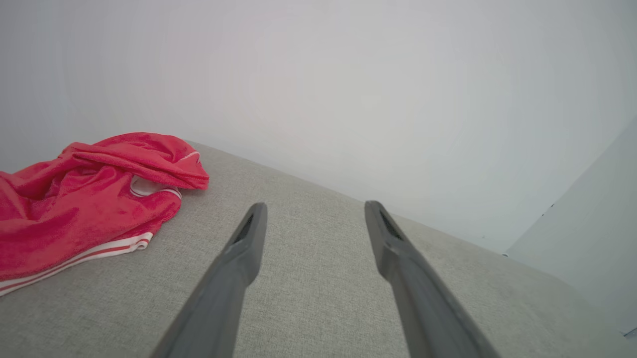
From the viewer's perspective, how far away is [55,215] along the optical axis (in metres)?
0.19

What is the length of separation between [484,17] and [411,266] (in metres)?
0.62

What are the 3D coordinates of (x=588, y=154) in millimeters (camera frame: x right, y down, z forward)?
(711, -51, 597)

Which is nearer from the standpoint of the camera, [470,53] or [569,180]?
[470,53]

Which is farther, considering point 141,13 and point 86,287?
point 141,13

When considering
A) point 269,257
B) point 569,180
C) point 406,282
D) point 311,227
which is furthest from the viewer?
point 569,180

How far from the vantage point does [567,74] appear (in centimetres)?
51.4

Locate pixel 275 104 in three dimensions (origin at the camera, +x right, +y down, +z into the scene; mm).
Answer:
(-97, -161, 567)

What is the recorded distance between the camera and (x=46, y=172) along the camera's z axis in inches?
8.69

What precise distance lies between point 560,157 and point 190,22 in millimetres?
941

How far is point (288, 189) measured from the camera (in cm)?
43.6

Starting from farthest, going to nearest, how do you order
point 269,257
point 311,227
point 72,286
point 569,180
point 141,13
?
point 569,180
point 141,13
point 311,227
point 269,257
point 72,286

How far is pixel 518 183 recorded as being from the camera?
25.32 inches

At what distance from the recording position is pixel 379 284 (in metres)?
0.31

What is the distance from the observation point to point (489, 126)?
57.5 cm

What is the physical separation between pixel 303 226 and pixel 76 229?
244 millimetres

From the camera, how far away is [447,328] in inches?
2.15

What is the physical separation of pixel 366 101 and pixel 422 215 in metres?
0.37

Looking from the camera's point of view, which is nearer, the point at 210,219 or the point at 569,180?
the point at 210,219

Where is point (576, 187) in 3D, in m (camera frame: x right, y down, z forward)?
(0.788, 0.039, 0.700)

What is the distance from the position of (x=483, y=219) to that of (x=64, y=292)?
0.86 meters

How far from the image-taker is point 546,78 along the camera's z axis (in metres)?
0.52

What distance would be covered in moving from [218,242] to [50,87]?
26.95 inches
